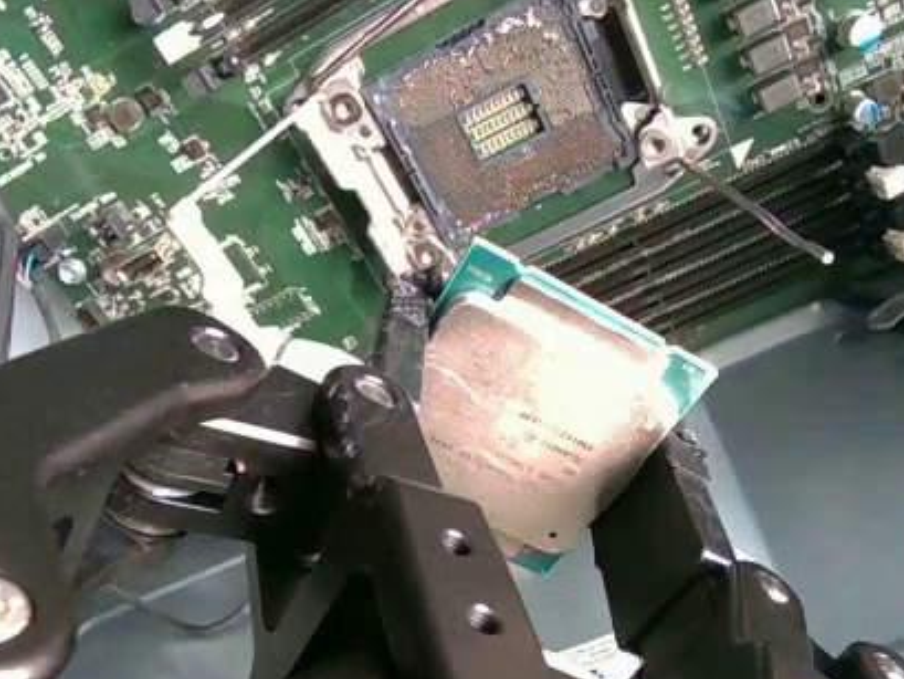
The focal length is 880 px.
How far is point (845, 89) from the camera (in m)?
0.233
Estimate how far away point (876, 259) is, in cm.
25.9
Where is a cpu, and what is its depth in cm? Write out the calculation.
Position in the image: (549, 425)
Endpoints: (424, 357), (633, 474)
Span in the image = sqrt((633 - 424)**2 + (474 - 357)**2) = 240 px
True span ~ 3.9 cm
Distance = focal length * true span / span in the image = 880 * 3.9 / 240 = 14.3 cm
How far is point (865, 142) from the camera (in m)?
0.230
